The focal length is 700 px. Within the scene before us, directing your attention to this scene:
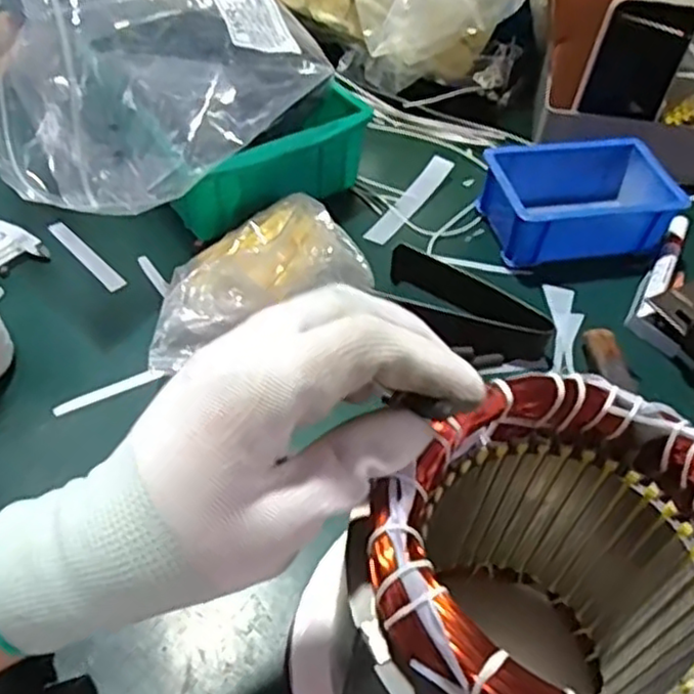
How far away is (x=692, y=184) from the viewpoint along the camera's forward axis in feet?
2.247

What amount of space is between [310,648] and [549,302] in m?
0.339

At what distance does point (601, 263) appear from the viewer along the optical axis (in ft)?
1.974

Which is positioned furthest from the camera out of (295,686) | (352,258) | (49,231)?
(49,231)

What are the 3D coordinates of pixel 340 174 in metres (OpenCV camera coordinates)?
(-0.007, -0.152, 0.636)

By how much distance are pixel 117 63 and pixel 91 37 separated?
63 millimetres

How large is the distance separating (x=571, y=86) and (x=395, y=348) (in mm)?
529

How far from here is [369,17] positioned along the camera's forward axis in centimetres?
72.2

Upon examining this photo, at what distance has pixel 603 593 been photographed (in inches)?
12.82

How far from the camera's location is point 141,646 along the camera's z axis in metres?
0.363

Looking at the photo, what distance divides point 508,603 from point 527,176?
1.304ft

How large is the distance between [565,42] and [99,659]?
2.008ft

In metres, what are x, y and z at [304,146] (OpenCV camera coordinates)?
(-0.036, -0.161, 0.581)

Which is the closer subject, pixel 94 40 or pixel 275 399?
pixel 275 399

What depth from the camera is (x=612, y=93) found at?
752 mm

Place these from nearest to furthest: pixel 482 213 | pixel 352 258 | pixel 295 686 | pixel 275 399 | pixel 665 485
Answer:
pixel 275 399
pixel 665 485
pixel 295 686
pixel 352 258
pixel 482 213

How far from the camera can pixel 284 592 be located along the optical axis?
39.0 cm

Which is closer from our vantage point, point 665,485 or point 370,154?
point 665,485

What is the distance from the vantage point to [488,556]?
360 mm

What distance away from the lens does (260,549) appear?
0.217 meters

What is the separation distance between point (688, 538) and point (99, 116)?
545 millimetres

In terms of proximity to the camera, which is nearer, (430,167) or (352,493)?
(352,493)

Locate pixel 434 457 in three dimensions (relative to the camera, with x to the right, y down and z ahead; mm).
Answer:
(31, 40, 249)
